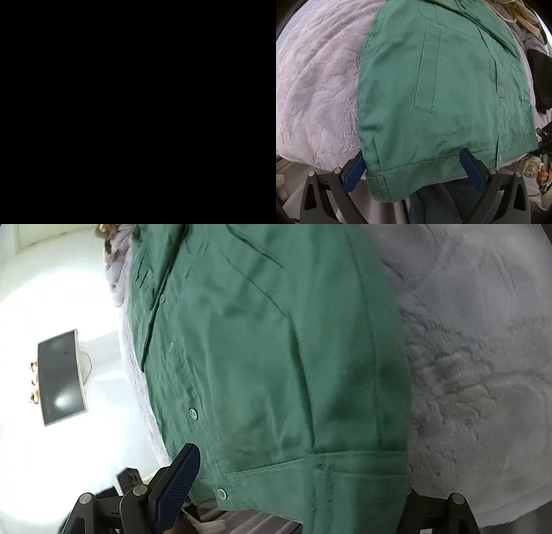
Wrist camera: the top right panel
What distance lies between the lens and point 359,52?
0.12 meters

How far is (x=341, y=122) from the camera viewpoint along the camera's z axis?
118 millimetres

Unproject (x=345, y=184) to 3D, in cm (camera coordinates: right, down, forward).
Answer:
(-5.5, 5.5, 5.9)

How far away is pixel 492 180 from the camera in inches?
2.00

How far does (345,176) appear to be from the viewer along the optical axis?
6.5 centimetres

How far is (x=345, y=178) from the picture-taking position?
63mm

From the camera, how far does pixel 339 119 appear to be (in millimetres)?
117

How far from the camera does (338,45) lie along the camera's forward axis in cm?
11.0

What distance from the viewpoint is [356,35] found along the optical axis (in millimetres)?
116

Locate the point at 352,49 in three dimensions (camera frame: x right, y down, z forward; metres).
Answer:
(-0.095, -0.104, 0.118)

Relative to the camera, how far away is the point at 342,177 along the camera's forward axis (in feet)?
0.20
